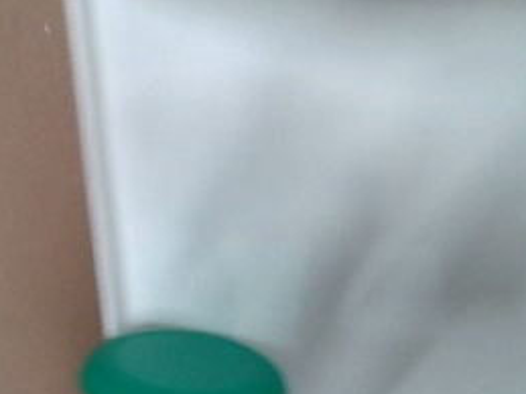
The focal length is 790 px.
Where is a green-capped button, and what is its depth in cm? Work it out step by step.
Position in the image: (179, 388)
Opposite edges: (84, 390), (283, 390)
Size in the image = 283 - 84 = 199 px
Physical size ~ 3.9 cm
Distance = focal length * physical size / size in the image = 790 * 3.9 / 199 = 15.5 cm
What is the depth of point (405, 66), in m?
0.194
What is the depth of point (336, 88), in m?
0.195
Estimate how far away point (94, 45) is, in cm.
21.3
